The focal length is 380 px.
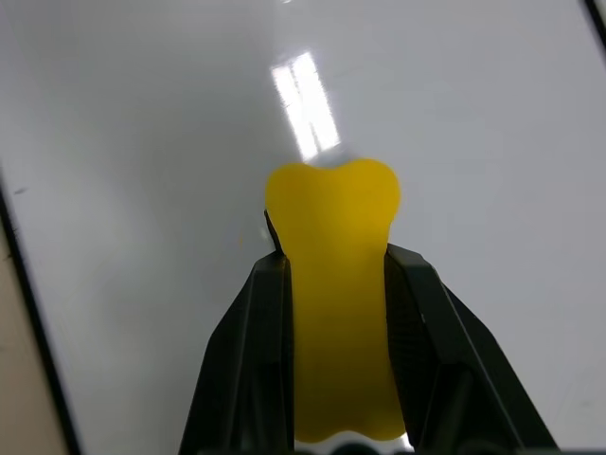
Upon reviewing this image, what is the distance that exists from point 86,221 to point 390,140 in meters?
0.102

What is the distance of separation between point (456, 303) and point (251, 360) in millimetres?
40

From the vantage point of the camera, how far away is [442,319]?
6.6 centimetres

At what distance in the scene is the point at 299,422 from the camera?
0.260 ft

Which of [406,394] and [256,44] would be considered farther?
[256,44]

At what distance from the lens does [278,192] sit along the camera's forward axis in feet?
0.300

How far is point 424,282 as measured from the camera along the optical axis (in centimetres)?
7.4

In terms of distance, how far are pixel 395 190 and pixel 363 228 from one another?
1.3 cm

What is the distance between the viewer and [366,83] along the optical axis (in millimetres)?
126

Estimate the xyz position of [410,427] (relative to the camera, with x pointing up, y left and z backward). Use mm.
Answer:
(-38, -21, -70)

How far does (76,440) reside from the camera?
11.1 cm

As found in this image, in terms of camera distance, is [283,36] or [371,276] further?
[283,36]

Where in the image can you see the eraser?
(337,284)

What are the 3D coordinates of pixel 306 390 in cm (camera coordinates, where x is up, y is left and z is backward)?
(-3.5, -0.2, -8.1)

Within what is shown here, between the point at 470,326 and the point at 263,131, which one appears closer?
the point at 470,326

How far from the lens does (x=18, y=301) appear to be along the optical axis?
110 mm

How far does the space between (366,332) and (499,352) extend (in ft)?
0.095

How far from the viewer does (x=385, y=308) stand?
0.086 meters
